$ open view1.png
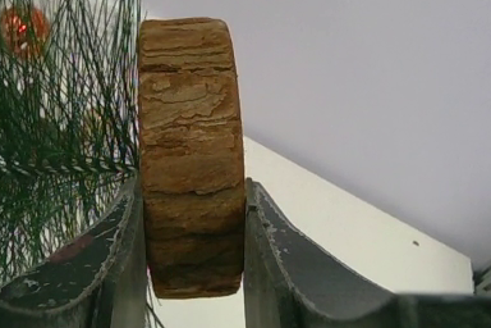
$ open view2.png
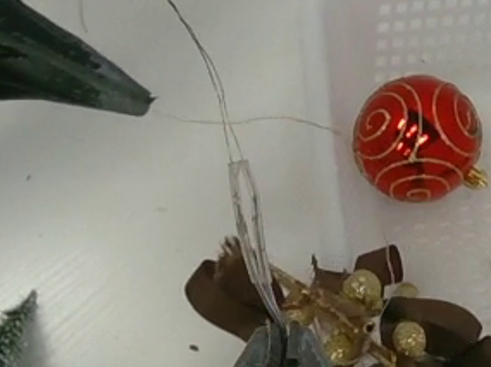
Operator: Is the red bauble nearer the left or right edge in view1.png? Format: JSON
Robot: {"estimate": "left"}
